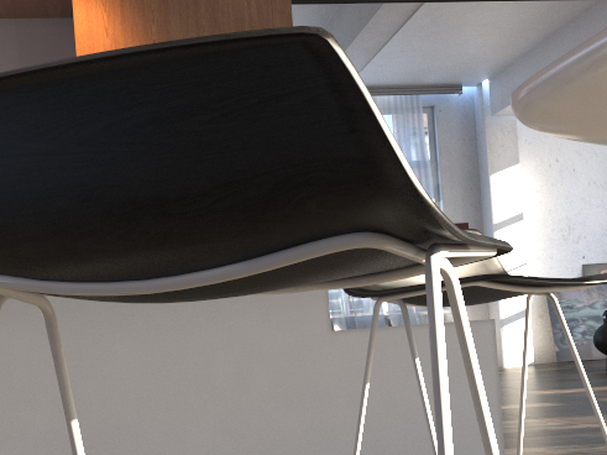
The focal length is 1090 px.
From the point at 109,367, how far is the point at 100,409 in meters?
0.13

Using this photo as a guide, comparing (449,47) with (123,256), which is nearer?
(123,256)

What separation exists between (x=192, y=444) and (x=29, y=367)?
0.53m

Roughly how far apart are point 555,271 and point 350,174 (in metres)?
15.5

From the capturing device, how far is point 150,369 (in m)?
3.27

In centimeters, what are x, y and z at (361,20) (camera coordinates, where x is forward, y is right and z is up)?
(1049, 55, 193)

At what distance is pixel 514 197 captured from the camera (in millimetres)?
15284

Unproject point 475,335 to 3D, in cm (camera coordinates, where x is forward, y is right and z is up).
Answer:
(346, 55, -34)

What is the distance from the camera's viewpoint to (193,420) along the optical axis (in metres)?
3.27

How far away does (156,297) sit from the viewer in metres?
0.75

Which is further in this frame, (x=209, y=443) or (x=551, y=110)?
(x=209, y=443)

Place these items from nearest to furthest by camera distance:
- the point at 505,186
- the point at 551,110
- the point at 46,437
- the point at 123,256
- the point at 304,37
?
the point at 304,37 < the point at 123,256 < the point at 551,110 < the point at 46,437 < the point at 505,186

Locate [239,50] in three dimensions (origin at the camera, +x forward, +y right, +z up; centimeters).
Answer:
(64, -4, 10)

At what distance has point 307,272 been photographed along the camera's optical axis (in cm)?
72

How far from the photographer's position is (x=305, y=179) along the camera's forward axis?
651 mm

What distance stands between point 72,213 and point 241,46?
0.15 m

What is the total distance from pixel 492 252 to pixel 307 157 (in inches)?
11.7

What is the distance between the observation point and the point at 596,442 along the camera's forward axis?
17.9 feet

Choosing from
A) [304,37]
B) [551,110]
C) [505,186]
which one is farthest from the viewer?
[505,186]

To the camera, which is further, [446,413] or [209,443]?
[209,443]

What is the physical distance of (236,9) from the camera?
5.61 meters

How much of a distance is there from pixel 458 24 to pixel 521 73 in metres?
2.05

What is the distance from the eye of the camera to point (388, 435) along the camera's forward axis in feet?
11.1
